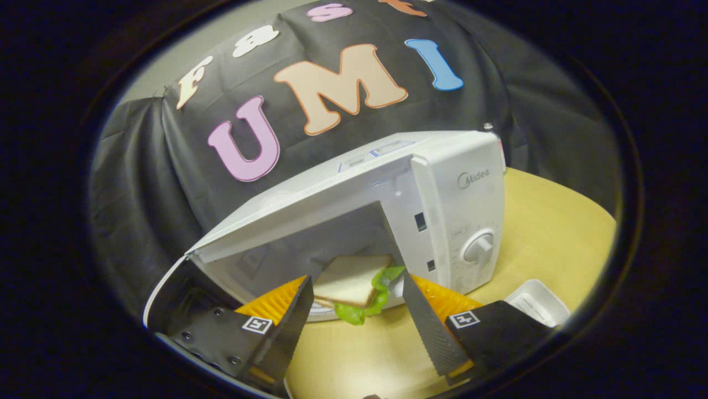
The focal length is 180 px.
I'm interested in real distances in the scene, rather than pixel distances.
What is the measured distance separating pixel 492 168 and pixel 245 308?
0.225m

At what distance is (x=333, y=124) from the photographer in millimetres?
495

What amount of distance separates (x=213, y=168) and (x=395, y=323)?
0.743 m

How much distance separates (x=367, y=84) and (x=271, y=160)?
0.420 metres

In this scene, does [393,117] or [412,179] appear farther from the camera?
[393,117]

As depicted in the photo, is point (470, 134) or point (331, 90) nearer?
point (470, 134)

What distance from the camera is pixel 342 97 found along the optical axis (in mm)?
456

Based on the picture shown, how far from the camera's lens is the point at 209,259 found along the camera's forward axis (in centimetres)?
17.8

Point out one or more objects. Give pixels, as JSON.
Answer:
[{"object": "white ridged tray", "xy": [539, 302]}]

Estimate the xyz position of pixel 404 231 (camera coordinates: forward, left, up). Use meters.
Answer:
(0.179, -0.053, -0.035)

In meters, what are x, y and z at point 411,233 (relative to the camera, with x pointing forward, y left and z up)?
(0.180, -0.063, -0.037)

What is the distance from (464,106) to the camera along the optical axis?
0.464 meters

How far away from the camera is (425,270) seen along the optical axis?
8.05 inches

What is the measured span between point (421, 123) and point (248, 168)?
608mm

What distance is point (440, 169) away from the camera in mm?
119

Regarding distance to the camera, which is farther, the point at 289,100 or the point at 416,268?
the point at 289,100

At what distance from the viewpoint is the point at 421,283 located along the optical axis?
0.377 ft

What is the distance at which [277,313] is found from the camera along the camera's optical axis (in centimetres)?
7.8
